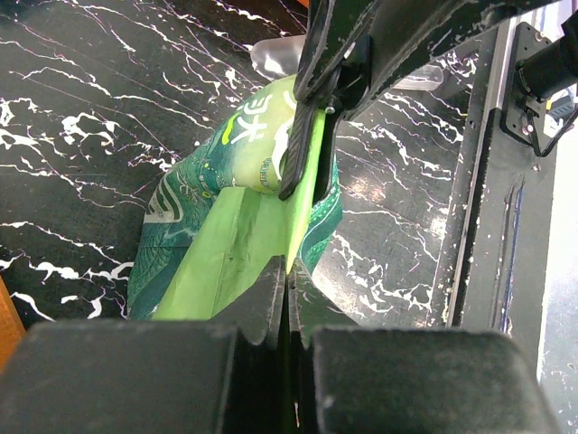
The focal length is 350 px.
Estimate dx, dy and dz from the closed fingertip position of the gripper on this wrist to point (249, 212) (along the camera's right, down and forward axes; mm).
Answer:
(-18, -23, 23)

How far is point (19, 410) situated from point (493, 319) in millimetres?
468

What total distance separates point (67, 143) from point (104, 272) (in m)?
0.11

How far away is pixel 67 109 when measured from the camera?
29.3cm

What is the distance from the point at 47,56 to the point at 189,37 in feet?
0.41

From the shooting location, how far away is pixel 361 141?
392mm

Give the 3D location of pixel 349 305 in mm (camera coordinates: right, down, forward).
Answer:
(59, 84, 349)

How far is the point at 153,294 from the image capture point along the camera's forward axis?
0.21 meters

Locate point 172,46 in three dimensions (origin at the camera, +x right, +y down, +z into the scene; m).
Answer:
(-0.113, -0.168, 0.337)

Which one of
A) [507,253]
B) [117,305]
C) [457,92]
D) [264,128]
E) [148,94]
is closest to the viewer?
[264,128]

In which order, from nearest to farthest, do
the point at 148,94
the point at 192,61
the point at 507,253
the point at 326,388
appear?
the point at 326,388 < the point at 148,94 < the point at 192,61 < the point at 507,253

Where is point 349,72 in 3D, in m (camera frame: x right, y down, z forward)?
(0.025, -0.062, 0.147)

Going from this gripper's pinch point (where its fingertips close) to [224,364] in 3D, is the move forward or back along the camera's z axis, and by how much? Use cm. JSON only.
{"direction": "back", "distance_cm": 11.5}

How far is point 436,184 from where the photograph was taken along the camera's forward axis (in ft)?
1.37

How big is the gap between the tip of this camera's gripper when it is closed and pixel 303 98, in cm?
7.3

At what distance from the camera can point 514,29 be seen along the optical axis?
1.736ft

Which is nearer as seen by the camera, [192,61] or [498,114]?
[192,61]

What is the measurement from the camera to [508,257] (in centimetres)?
43.3

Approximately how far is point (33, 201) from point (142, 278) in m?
0.13

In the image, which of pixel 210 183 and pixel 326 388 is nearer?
pixel 326 388

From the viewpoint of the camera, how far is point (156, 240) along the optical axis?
9.08 inches

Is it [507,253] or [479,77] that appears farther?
[479,77]

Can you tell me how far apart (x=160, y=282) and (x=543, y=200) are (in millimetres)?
500

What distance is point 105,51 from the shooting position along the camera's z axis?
31.4cm

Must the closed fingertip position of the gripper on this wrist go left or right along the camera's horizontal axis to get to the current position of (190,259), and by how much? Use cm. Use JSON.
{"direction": "left", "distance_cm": 4.7}

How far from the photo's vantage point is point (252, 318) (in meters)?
0.08

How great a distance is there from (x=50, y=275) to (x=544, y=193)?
0.58 meters
